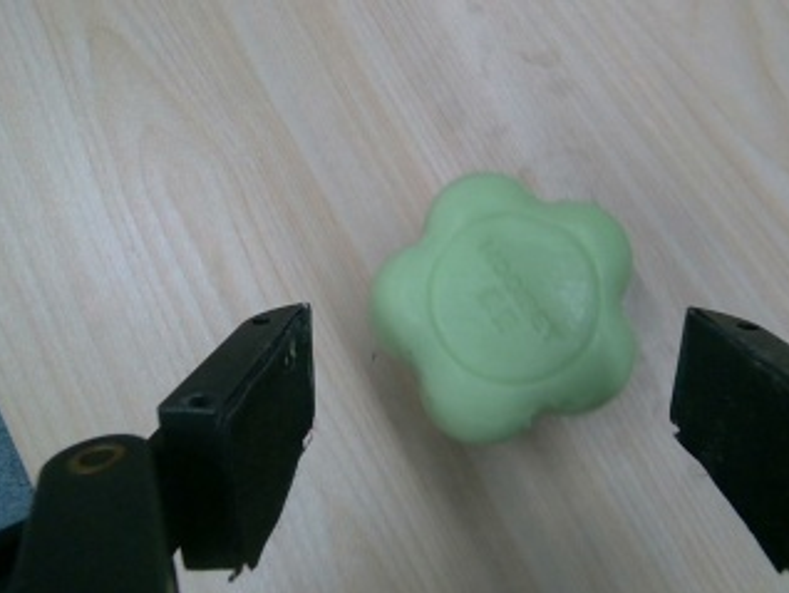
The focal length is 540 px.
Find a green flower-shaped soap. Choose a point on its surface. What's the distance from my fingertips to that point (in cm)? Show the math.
Where the fingertips would meet: at (483, 328), depth ≈ 11.2 cm
Green flower-shaped soap: at (497, 313), depth ≈ 12.0 cm
Forward = object depth - fingertip depth = 12.0 - 11.2 = 0.8 cm
Right of the fingertips ≈ 0.4 cm
Down from the fingertips ≈ -0.3 cm
Distance = √(forward² + right² + down²) = √(0.8² + 0.4² + (-0.3)²) = 0.9 cm
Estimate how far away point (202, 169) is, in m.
0.159
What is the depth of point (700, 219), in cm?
16.2
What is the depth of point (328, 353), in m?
0.153
